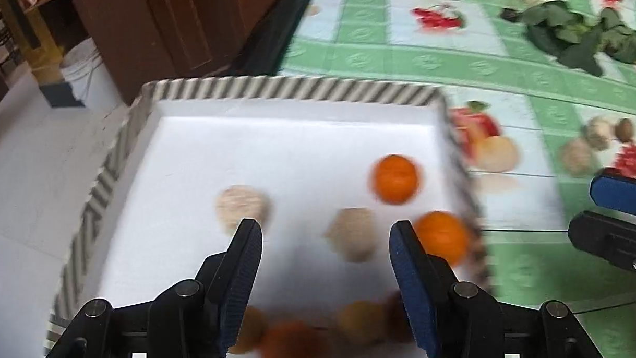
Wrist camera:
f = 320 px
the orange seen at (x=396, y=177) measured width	2.8 cm
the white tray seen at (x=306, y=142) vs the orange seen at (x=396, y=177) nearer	The orange
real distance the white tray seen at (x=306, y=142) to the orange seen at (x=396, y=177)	7.3 cm
